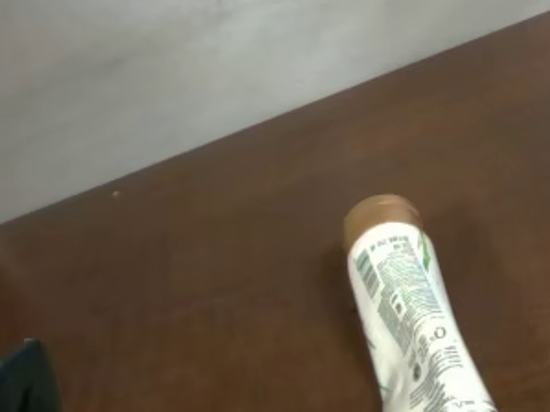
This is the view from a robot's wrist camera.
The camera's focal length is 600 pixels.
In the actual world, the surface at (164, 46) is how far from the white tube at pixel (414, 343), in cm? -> Between the surface at (164, 46) and the white tube at pixel (414, 343), the distance is 45.2 centimetres.
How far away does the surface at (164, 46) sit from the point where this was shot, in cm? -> The surface at (164, 46) lies at roughly 61.7 centimetres from the camera.
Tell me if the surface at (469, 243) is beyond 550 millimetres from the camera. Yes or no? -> No
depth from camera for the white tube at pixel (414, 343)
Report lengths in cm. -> From the lens, the white tube at pixel (414, 343) is about 26.4 centimetres away.
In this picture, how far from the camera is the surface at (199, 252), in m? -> From where the picture was taken, the surface at (199, 252) is about 0.497 metres away.
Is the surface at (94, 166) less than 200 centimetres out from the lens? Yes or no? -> Yes
